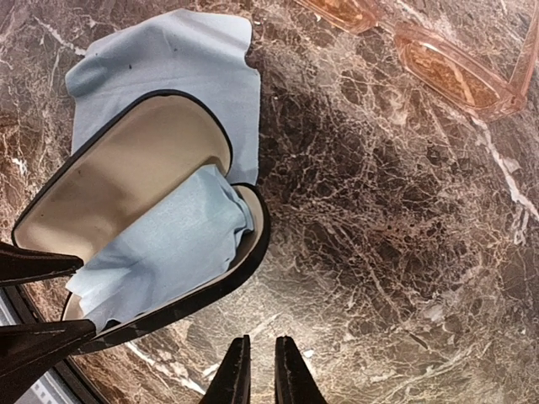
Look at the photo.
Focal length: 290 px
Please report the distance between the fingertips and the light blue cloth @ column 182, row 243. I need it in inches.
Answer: ~2.9 in
